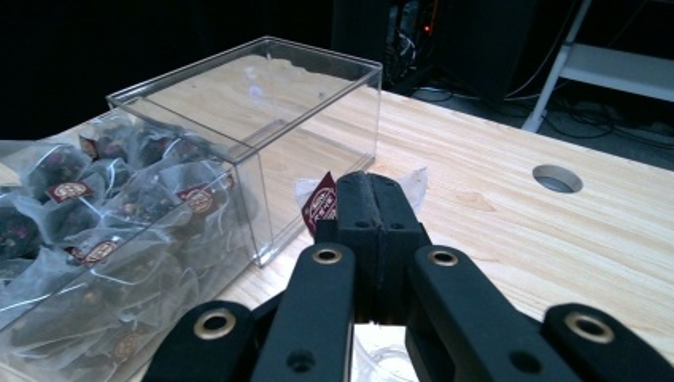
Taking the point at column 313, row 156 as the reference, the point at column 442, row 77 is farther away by 166.9 cm.
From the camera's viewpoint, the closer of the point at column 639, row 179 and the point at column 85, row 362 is the point at column 85, row 362.
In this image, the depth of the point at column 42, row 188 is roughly 22.2 cm.
